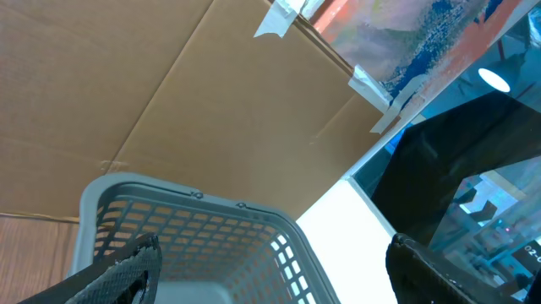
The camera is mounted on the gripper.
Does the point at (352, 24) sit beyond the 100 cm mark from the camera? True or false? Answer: False
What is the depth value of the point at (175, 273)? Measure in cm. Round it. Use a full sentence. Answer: The point at (175, 273) sits 55 cm from the camera.
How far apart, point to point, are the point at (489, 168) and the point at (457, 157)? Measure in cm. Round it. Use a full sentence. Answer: The point at (457, 157) lies at a distance from the point at (489, 168) of about 7 cm.
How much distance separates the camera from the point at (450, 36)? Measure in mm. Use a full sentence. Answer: The camera sees the point at (450, 36) at a depth of 639 mm.
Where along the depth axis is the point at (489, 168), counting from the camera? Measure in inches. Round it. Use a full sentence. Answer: The depth of the point at (489, 168) is 25 in.
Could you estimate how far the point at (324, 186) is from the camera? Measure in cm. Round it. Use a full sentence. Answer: The z-distance from the camera to the point at (324, 186) is 85 cm.
